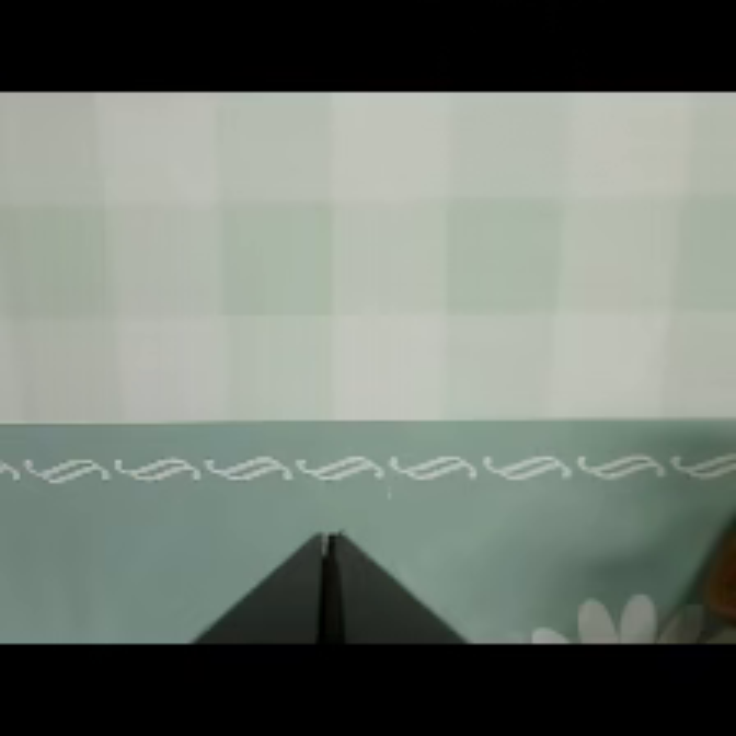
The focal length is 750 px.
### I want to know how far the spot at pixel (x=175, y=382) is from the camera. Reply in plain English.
The depth is 11.7 in.

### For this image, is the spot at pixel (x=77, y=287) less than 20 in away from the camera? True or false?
True.

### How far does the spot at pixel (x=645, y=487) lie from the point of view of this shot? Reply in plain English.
12.0 in.

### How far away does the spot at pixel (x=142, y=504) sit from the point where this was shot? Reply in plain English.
Somewhere near 12.2 in.

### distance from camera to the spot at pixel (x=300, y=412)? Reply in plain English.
Somewhere near 11.8 in.

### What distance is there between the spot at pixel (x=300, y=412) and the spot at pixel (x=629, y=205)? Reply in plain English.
That's roughly 5.7 in.

